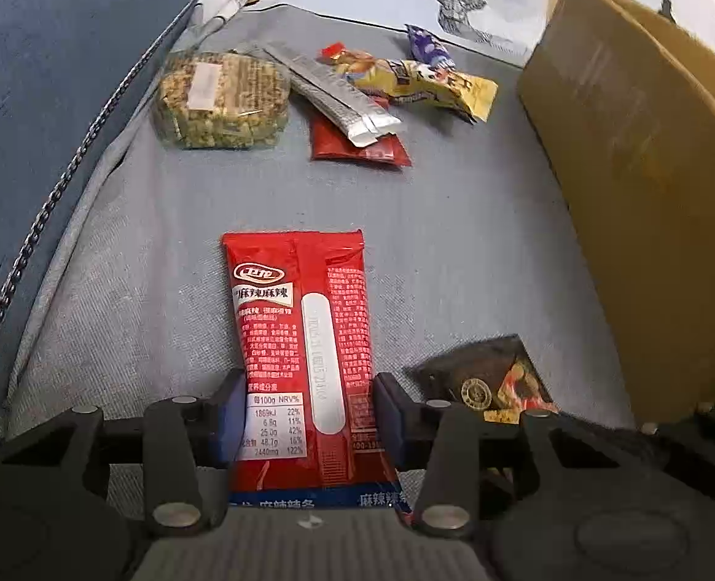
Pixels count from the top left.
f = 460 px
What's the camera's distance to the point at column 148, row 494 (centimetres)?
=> It's roughly 6.3cm from the lens.
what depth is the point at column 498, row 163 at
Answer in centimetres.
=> Roughly 30.0cm from the viewpoint.
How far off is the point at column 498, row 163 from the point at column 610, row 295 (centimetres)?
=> 11.9cm or so.
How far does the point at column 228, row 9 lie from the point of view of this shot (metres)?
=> Its depth is about 0.357m.
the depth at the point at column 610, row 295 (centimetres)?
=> 24.2cm from the camera.
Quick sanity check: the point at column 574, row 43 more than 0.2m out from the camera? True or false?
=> true
